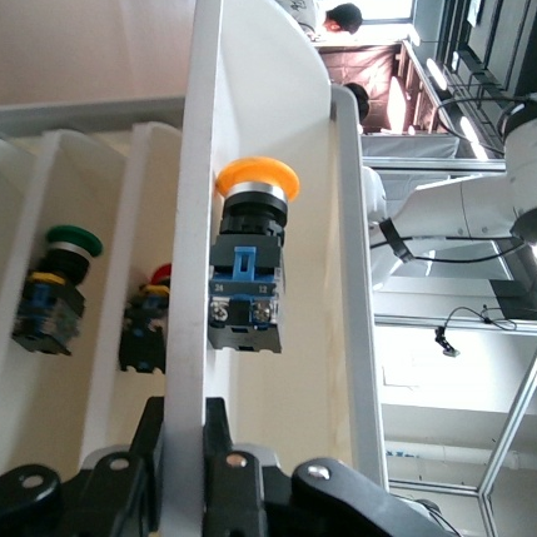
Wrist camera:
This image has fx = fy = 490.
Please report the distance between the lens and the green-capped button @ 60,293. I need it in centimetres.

Approximately 29.1 cm.

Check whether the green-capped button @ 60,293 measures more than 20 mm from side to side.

Yes

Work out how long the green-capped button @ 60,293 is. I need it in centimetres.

8.2 cm.

